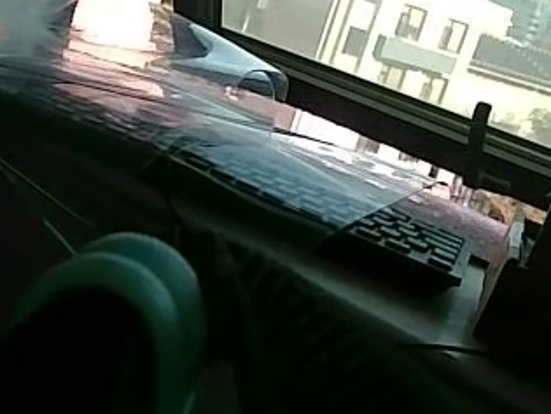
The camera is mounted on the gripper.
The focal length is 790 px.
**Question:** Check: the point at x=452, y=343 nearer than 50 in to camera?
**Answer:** yep

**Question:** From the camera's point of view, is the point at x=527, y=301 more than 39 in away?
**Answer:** nope

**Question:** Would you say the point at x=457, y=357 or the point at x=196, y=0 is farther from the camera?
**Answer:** The point at x=196, y=0 is further.

